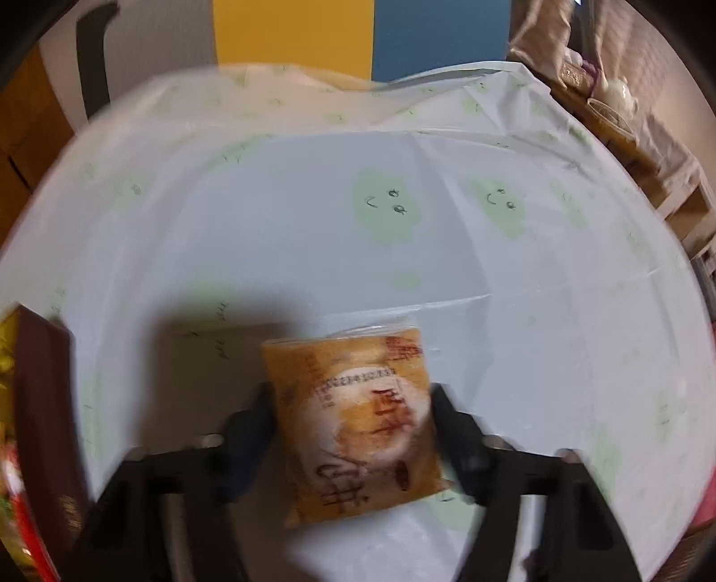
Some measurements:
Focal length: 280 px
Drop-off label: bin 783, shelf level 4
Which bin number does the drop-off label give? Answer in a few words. Bin 783
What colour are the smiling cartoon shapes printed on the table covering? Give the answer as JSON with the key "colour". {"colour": "green"}
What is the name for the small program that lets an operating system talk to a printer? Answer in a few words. A printer driver
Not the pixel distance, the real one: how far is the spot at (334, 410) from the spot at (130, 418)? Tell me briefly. Around 4.4 inches, point to point.
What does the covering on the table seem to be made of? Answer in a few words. Thin plastic sheet
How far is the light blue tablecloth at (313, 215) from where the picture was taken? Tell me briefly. It's about 6.1 inches away.
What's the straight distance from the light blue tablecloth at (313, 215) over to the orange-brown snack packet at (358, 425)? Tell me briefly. Just about 4.7 inches.
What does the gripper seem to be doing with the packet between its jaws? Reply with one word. Grasping
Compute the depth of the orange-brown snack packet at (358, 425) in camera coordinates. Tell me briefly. The camera is 3.6 inches from the orange-brown snack packet at (358, 425).
